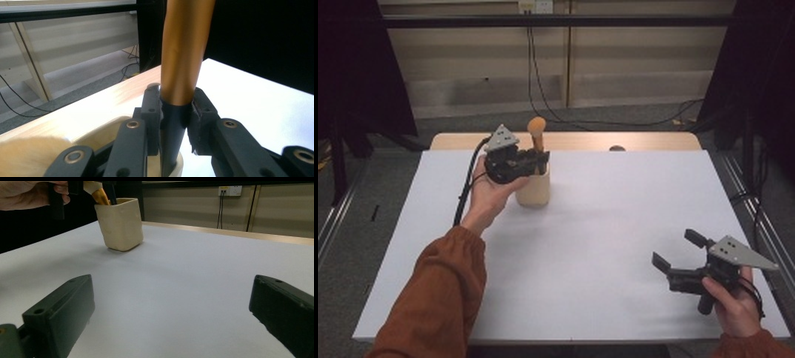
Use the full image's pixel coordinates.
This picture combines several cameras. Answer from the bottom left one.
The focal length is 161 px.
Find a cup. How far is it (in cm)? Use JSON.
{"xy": [119, 222], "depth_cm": 34.4}
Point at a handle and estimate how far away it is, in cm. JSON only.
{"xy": [101, 196], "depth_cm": 34.9}
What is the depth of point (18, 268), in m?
0.37
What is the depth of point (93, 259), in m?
0.37
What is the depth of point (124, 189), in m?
1.23
